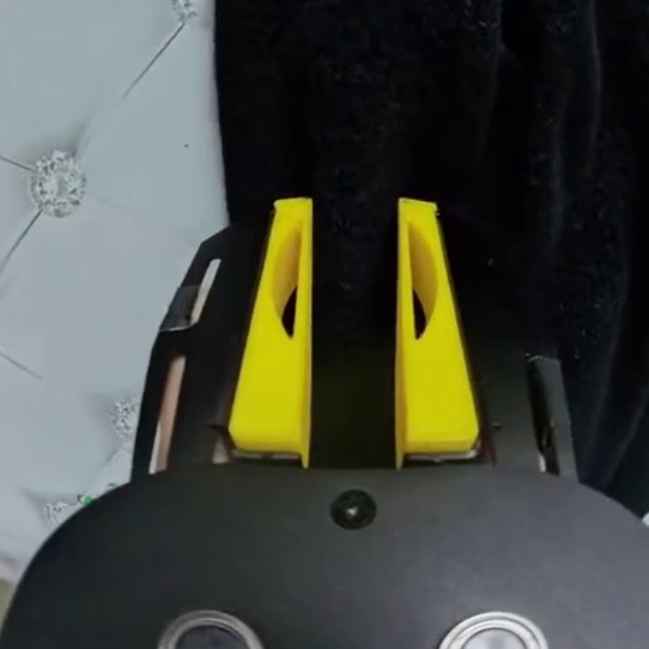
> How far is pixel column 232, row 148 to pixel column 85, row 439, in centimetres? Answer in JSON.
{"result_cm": 20.6}
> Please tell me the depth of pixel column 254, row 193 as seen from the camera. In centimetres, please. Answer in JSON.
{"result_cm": 18.0}
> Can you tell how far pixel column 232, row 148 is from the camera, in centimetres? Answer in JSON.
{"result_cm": 17.5}
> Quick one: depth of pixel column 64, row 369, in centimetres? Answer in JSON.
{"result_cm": 21.7}
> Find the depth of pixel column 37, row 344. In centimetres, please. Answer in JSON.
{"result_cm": 21.1}
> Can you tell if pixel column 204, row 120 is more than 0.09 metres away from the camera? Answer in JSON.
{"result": true}
